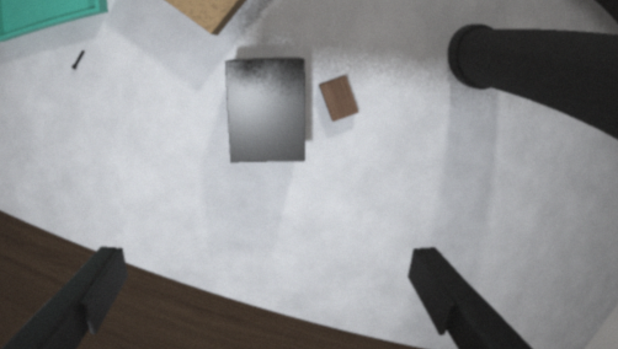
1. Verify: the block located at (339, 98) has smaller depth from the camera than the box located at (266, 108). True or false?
False.
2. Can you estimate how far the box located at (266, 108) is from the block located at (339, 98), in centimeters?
11.7 cm.
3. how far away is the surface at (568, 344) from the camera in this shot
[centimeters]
70.4 cm.
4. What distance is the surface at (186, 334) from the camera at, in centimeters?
136.9 cm.
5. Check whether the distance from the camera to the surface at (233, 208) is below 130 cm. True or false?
True.
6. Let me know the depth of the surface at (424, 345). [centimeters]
64.3 cm.
